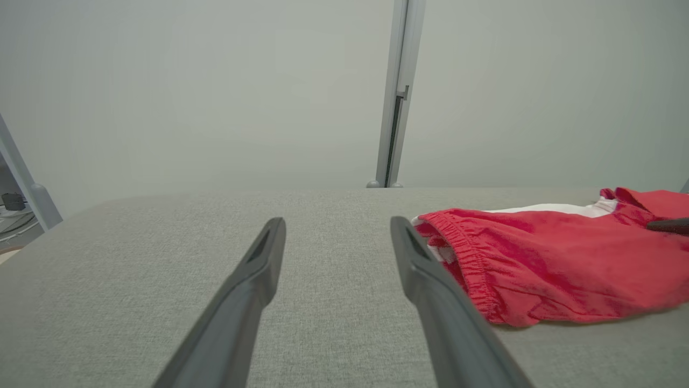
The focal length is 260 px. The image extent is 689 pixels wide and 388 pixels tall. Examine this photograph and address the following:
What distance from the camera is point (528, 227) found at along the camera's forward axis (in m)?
0.303

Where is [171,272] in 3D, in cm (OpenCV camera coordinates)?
(-16.9, 6.5, 25.6)

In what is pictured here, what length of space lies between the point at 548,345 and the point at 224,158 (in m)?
0.744

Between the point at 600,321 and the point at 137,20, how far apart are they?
89.2 cm

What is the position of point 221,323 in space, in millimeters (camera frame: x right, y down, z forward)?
(-29, 28, 62)

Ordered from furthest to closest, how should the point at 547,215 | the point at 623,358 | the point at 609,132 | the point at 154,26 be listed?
the point at 609,132 → the point at 154,26 → the point at 547,215 → the point at 623,358

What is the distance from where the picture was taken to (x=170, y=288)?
0.239 m

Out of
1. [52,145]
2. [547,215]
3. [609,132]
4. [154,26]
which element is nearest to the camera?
[547,215]

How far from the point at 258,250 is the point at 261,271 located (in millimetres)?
12

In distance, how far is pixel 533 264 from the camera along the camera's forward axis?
22.4cm

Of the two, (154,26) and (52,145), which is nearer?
(154,26)

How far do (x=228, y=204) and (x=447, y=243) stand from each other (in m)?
0.301

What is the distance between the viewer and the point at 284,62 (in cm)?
61.3

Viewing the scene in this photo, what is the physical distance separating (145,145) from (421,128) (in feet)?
2.386

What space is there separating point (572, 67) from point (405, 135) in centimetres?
46.0

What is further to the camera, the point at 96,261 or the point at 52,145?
the point at 52,145

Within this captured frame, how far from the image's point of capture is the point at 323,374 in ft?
0.585

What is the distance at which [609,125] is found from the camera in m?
0.738

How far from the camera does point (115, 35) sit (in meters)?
0.549

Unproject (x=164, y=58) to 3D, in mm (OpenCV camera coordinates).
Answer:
(-406, -335, 583)

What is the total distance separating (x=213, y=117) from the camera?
0.657 metres

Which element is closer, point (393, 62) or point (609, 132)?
point (393, 62)

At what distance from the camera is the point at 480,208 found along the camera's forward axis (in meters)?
0.387
